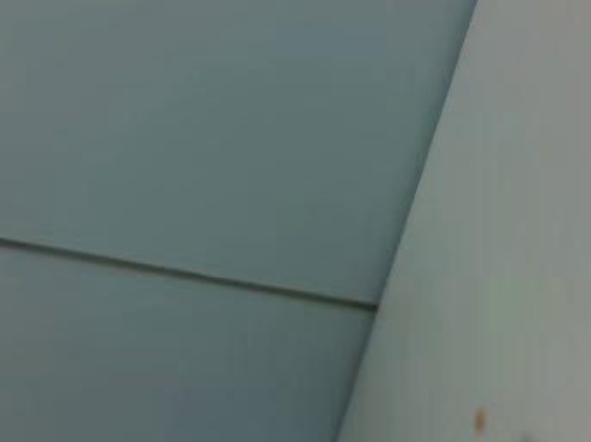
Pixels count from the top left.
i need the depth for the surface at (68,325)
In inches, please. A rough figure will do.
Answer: around 20 inches
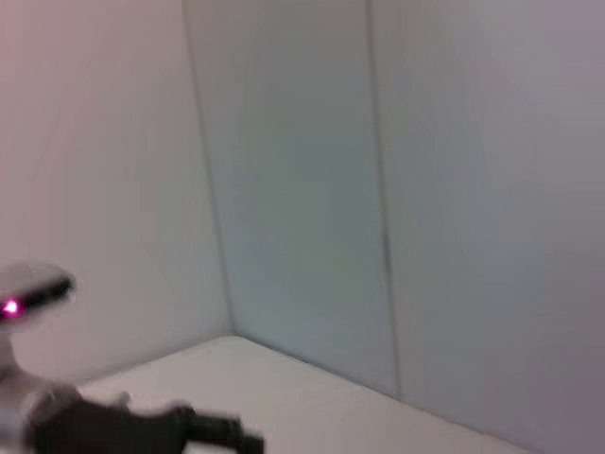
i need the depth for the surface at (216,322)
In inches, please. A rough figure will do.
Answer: around 38 inches
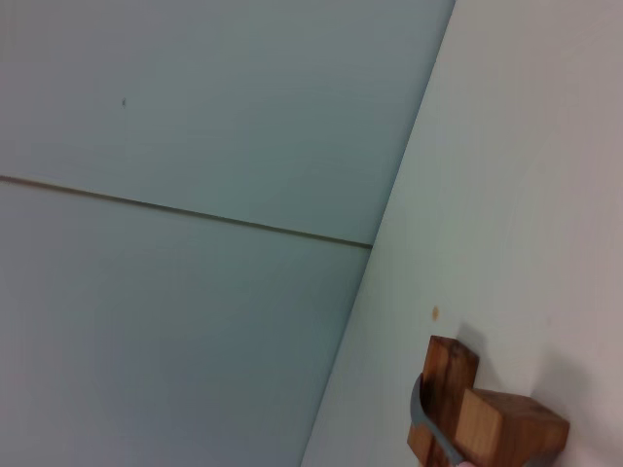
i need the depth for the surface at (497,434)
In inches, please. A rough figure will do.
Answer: around 9 inches
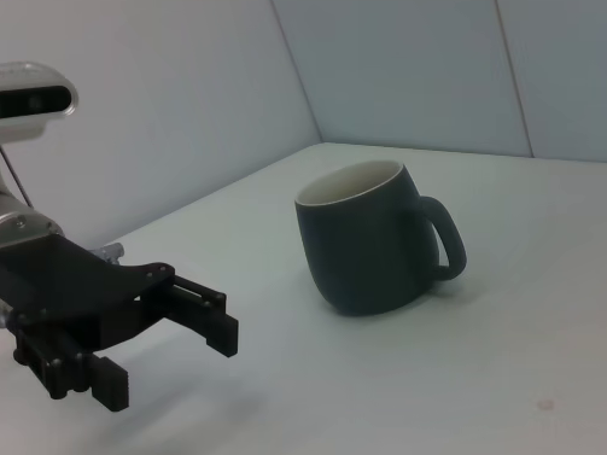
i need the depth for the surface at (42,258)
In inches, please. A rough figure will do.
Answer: around 17 inches
